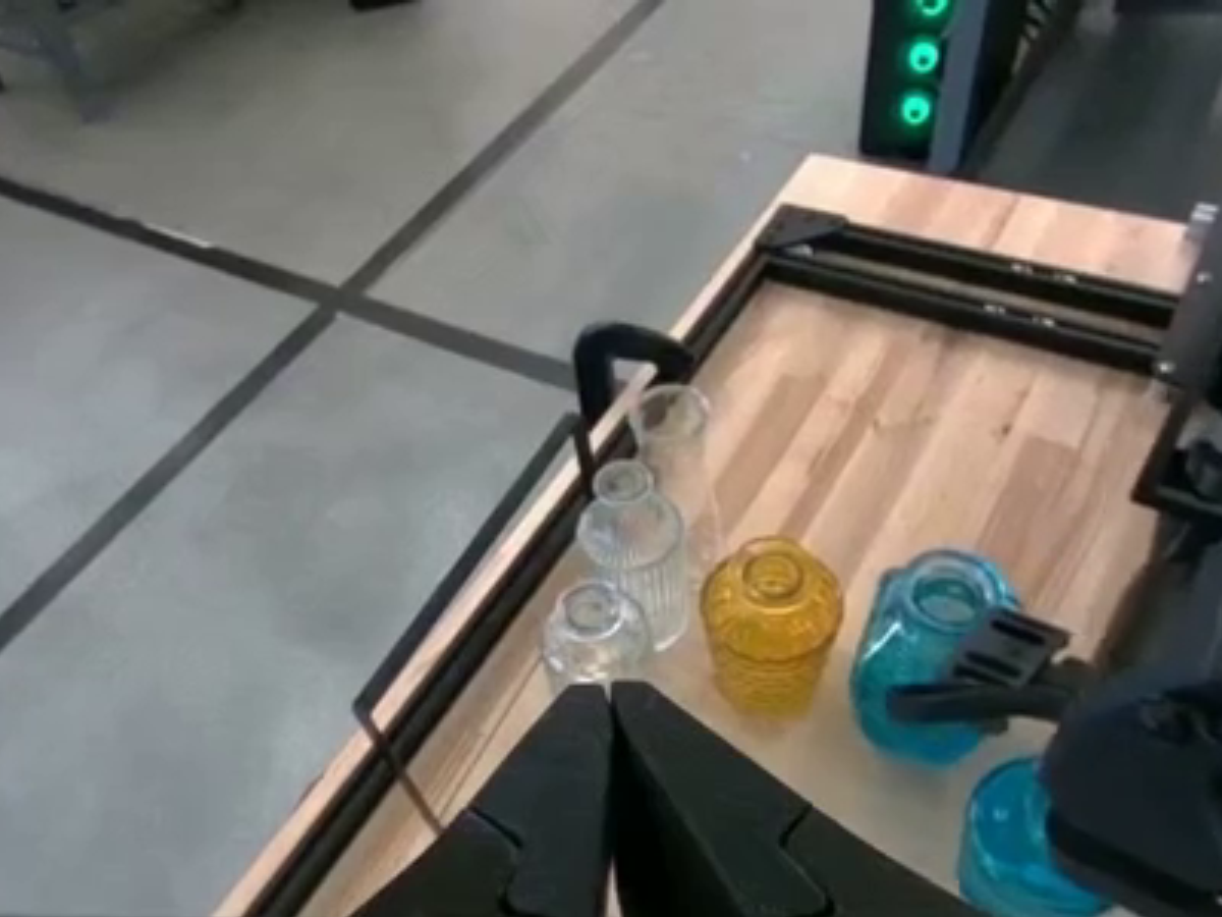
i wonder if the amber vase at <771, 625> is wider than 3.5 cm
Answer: yes
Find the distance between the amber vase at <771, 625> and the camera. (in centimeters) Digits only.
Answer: 48.8
